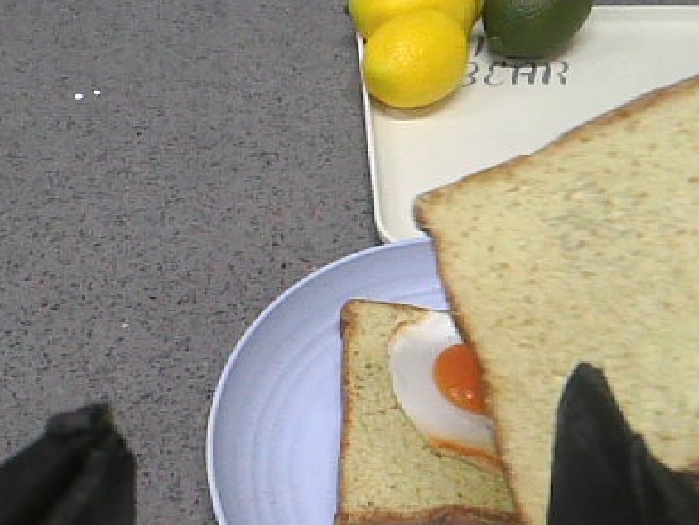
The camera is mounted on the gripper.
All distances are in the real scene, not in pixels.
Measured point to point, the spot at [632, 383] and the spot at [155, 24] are 20.1 inches apart.
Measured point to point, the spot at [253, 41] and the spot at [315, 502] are 14.9 inches apart.
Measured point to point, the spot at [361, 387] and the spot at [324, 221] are 5.5 inches apart.
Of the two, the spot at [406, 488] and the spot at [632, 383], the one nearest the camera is the spot at [632, 383].
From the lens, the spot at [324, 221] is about 18.9 inches away.
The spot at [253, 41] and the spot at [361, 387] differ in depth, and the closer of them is the spot at [361, 387].
